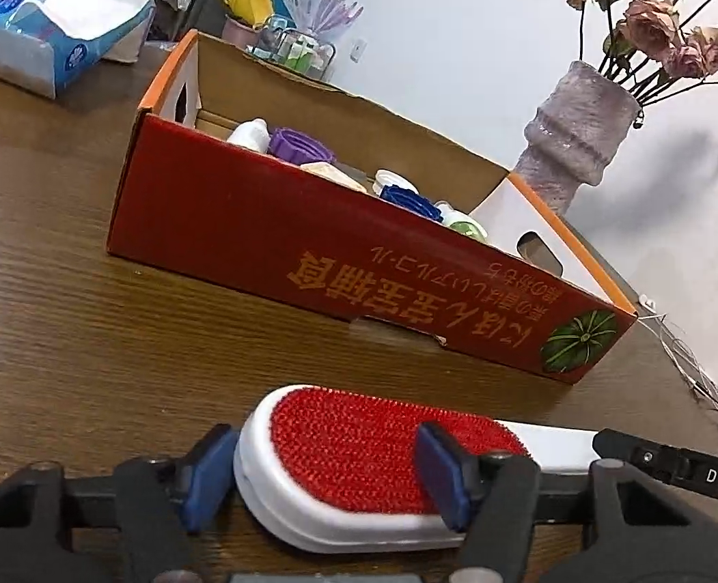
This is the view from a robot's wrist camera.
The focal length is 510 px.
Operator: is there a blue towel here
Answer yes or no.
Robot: No
Operator: At which pixel can you see the pink vase, and how far away, in mm? Answer 'none' if you can't see it.
Robot: x=578, y=140, 647 millimeters
Operator: Range to the point at x=690, y=152? Reply in plain English.
Robot: It's roughly 708 millimeters from the lens.
